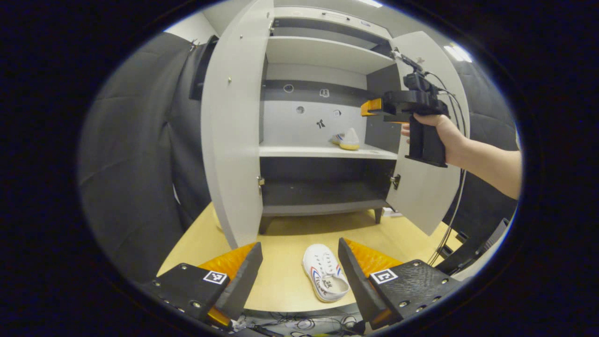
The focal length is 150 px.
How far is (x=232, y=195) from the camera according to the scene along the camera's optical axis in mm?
185

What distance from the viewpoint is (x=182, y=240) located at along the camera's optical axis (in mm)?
338

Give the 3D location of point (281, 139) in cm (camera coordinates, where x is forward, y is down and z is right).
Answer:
(63.9, -14.6, -7.5)

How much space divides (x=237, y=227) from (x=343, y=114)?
2.176ft

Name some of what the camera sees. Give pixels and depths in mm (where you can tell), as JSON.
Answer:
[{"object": "wooden table", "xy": [281, 262], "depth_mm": 350}, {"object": "black cable", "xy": [451, 219]}]

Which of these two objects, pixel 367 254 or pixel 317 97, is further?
pixel 317 97

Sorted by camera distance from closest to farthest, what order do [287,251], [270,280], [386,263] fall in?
[386,263]
[270,280]
[287,251]

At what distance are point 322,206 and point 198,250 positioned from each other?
444mm

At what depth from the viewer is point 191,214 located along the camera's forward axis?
2.994ft

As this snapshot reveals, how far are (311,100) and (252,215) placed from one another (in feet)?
1.86

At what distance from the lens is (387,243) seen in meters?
0.40

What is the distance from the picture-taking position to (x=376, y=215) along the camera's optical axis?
1.704ft

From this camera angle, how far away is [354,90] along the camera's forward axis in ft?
1.97

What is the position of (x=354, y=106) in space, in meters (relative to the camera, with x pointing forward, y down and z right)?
(0.632, -0.339, 0.268)

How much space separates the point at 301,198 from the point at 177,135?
924 mm

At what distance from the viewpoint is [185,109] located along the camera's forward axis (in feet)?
2.27

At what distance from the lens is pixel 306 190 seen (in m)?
0.58

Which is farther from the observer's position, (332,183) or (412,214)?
(332,183)
